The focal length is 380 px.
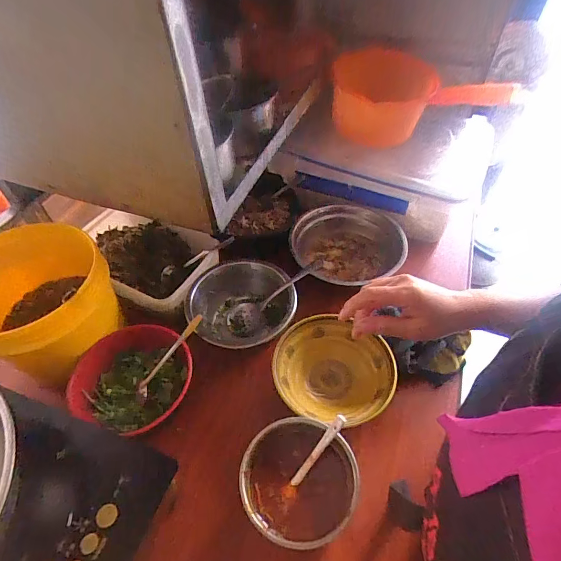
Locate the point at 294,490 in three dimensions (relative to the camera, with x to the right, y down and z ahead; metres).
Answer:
(0.017, 0.256, 0.457)

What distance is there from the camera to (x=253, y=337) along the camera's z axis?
0.652 m

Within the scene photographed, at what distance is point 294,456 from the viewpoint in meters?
0.481

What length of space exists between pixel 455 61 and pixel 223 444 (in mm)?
917

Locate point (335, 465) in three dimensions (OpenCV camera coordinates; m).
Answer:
(0.070, 0.235, 0.476)

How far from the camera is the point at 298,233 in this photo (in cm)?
75.0

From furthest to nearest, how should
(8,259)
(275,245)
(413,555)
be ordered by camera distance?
(275,245), (8,259), (413,555)

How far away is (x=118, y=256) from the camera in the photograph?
690 mm

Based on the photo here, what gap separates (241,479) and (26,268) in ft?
1.542

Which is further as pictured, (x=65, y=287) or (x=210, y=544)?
(x=65, y=287)

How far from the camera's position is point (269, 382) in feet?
2.020

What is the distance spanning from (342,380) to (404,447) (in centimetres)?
12.5

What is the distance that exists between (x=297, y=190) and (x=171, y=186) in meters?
0.365

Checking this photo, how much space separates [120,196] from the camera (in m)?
0.484

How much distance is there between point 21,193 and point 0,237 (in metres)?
0.078

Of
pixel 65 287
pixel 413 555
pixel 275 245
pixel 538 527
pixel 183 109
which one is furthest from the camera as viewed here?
pixel 275 245

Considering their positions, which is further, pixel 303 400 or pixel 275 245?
pixel 275 245

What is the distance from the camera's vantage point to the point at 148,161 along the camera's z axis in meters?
0.417

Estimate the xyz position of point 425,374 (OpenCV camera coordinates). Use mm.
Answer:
(221, 143, 572)

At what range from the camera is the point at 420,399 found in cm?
57.1

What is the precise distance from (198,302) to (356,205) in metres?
0.367

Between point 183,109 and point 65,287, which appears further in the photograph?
point 65,287

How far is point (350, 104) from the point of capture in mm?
722
